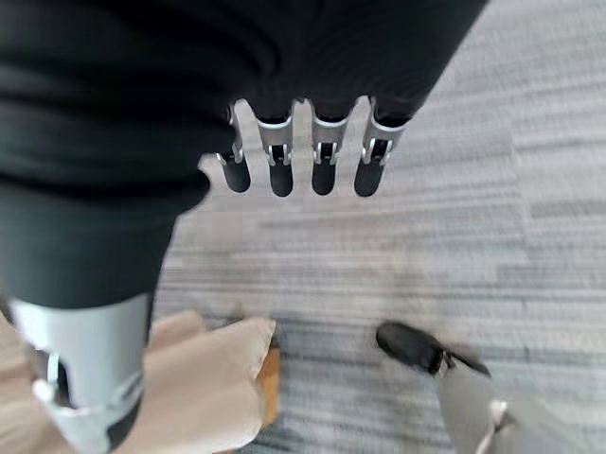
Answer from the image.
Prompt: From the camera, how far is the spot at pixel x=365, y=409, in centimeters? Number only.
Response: 55.3

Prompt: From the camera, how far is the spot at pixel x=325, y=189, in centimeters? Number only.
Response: 19.8

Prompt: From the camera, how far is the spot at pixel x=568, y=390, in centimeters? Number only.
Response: 46.0

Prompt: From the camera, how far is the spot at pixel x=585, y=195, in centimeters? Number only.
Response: 47.5

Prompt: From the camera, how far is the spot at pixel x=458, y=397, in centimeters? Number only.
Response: 39.8

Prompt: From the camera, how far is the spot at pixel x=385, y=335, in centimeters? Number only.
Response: 54.7

